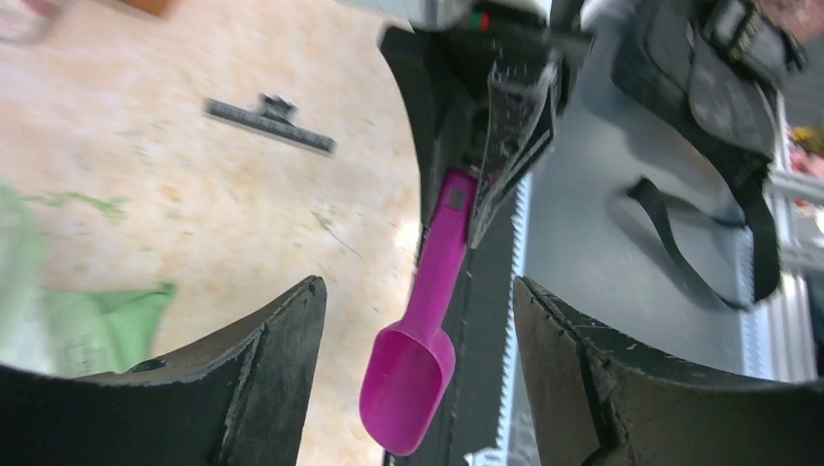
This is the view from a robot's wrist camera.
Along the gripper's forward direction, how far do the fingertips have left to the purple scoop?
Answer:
Approximately 30 millimeters.
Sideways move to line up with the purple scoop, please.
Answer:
6 millimeters to the left.
